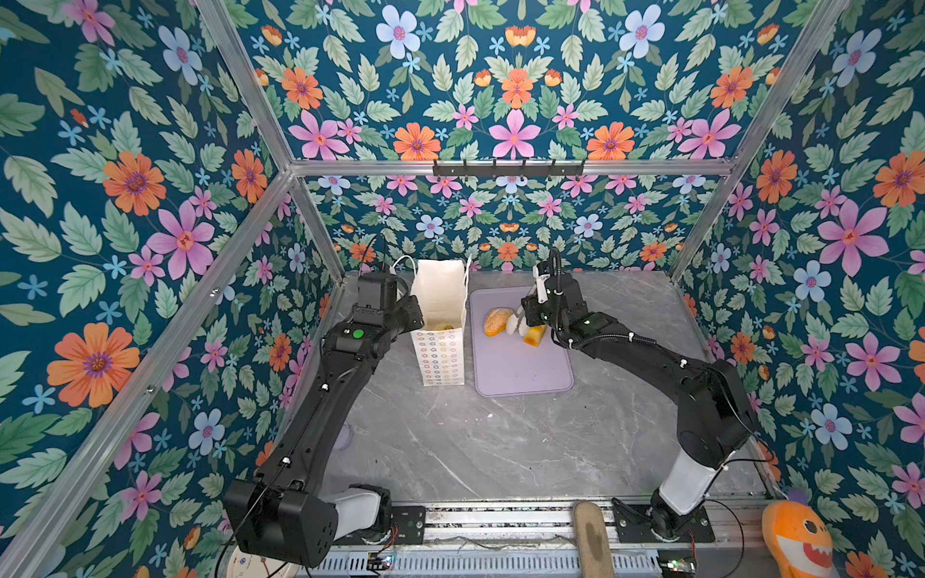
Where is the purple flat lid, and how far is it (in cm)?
(345, 437), 86.2 cm
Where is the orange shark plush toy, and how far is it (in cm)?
(799, 539), 66.3 cm
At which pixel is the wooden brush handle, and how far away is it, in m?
(595, 554), 0.691 m
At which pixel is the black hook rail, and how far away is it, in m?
(465, 170), 0.931 m
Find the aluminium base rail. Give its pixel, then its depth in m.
(501, 540), 0.746 m
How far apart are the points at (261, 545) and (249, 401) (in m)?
0.534
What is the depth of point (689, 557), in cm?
72.6
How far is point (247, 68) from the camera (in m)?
0.771
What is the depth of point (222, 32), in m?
0.710
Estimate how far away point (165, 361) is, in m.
0.585
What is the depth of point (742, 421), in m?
0.495
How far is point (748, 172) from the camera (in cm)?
92.9
